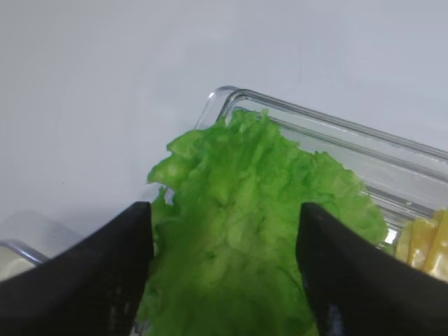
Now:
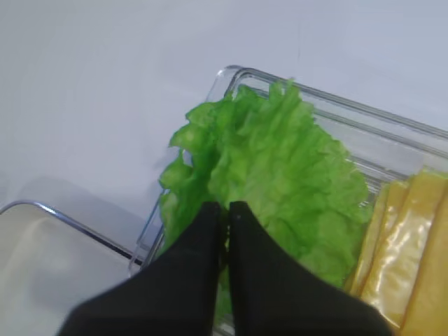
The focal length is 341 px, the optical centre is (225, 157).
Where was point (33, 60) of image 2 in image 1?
[17, 85]
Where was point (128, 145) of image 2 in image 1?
[114, 175]
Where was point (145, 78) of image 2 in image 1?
[135, 101]
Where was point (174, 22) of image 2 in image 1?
[166, 41]
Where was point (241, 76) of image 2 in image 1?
[236, 98]
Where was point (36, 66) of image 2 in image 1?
[19, 91]
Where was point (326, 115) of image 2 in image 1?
[335, 141]
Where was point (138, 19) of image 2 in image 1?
[128, 40]
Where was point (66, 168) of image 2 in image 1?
[46, 202]
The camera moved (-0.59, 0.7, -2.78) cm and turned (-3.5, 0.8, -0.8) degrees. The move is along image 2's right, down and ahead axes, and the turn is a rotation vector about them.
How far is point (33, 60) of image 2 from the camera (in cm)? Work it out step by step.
In image 1: (17, 85)
Lens distortion: small
Corrected for the turn = (17, 85) rotated by (3.5, -0.8, 0.8) degrees = (8, 59)
Parallax in x = 8 − 33 = -25 px
Pixels from centre = 8 − 225 = -217 px
Depth = (focal length × move right − pixels from centre × move ahead) / parallax = (341 × (-0.59) − (-217) × (-2.78)) / (-25) = (-201.19 − 603.26) / (-25) = -804.45 / (-25) = 32.2 cm
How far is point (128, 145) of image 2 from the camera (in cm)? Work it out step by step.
In image 1: (114, 175)
Lens distortion: small
Corrected for the turn = (114, 175) rotated by (3.5, -0.8, 0.8) degrees = (109, 153)
Parallax in x = 109 − 128 = -19 px
Pixels from centre = 109 − 225 = -116 px
Depth = (focal length × move right − pixels from centre × move ahead) / parallax = (341 × (-0.59) − (-116) × (-2.78)) / (-19) = (-201.19 − 322.48) / (-19) = -523.67 / (-19) = 27.6 cm
